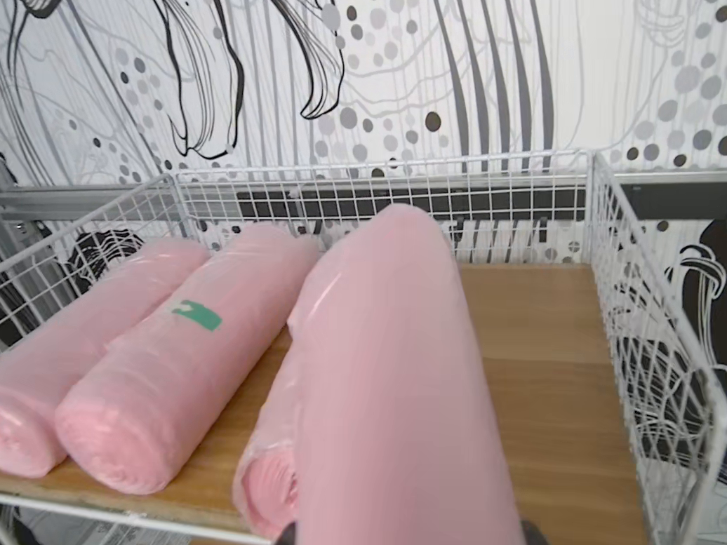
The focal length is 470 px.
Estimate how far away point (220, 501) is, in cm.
18.9
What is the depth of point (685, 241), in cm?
42.1
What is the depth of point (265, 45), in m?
0.426
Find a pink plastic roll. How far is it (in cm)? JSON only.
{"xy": [138, 414], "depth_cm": 17.4}
